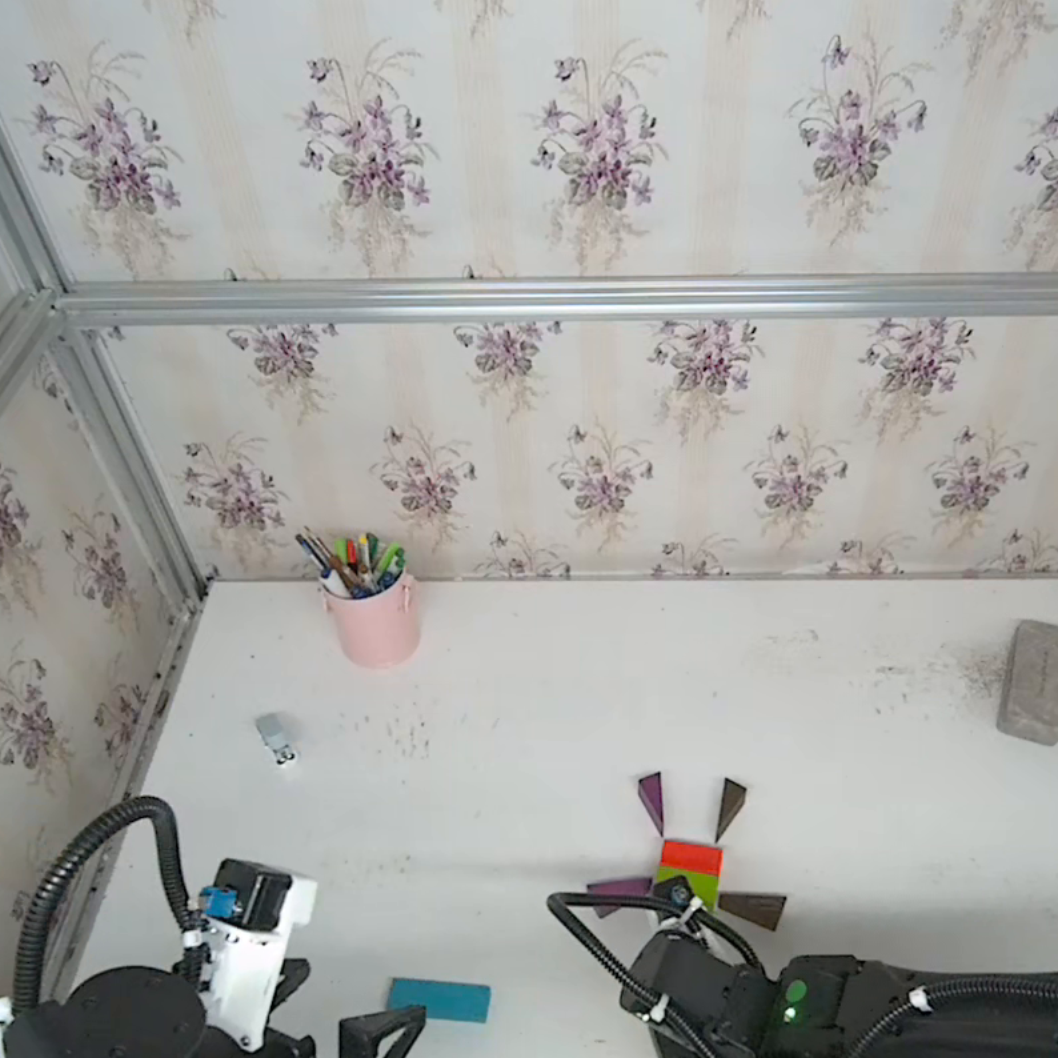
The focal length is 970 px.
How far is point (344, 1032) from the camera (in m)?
0.512
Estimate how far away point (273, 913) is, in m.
0.515
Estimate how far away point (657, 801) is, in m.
0.997
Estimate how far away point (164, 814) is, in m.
0.441
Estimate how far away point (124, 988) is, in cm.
42.3
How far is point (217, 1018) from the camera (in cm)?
51.5
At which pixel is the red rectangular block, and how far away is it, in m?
(677, 856), 0.961 m
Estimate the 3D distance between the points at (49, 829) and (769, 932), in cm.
71.3
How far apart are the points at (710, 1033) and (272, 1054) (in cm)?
27.2
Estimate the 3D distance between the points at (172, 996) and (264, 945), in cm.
7.5
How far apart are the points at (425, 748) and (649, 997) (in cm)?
51.6
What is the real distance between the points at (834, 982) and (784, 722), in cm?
50.7
